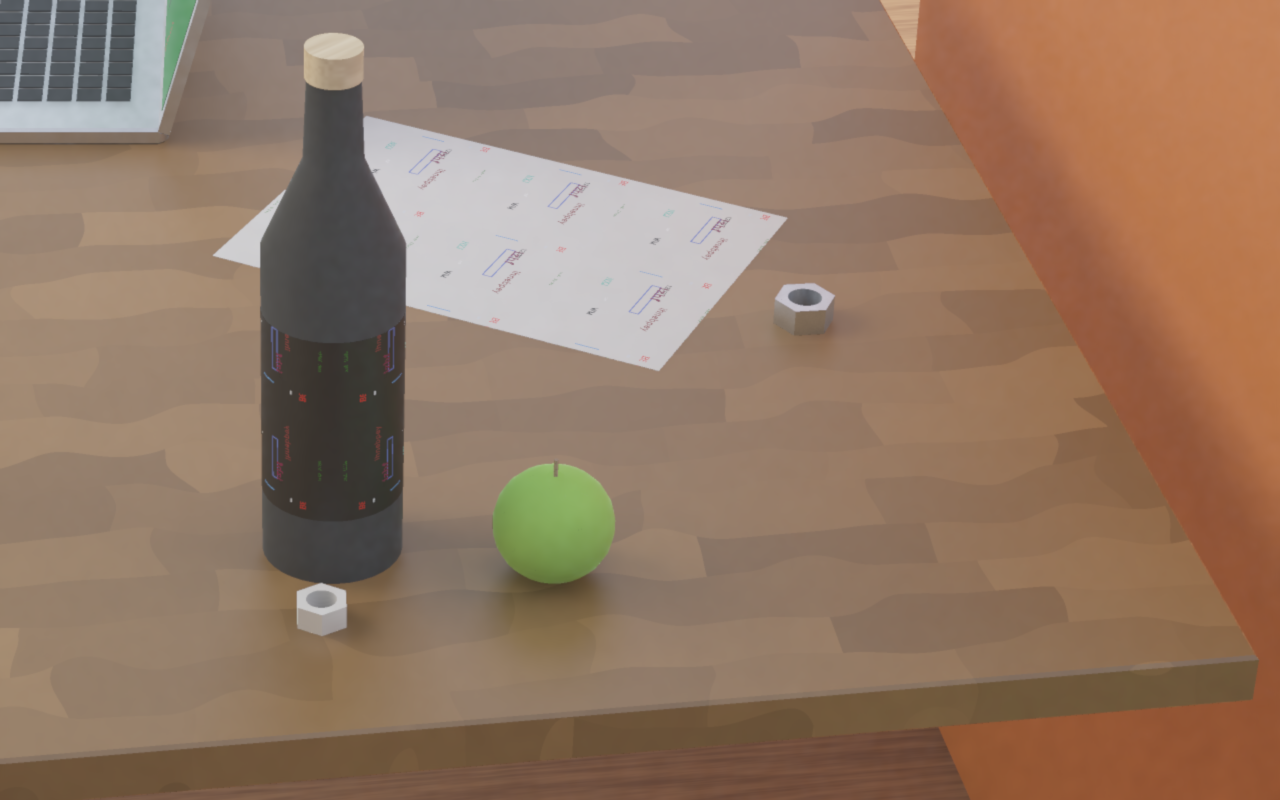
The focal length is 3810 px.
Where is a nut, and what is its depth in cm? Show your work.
Position in the image: (804, 309)
Edges: (774, 309), (833, 309)
Span in pixels = 833 - 774 = 59 px
True span ≈ 3.6 cm
Depth = focal length * true span / span in pixels = 3810 * 3.6 / 59 = 232.5 cm
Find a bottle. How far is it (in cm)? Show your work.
Position in the image: (332, 344)
Edges: (260, 308), (405, 308)
Span in pixels = 405 - 260 = 145 px
True span ≈ 7.5 cm
Depth = focal length * true span / span in pixels = 3810 * 7.5 / 145 = 197.1 cm
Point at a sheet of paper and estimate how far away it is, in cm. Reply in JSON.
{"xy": [549, 244], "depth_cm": 236.5}
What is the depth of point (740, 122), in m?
2.518
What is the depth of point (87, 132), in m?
2.444
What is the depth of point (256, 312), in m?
2.279
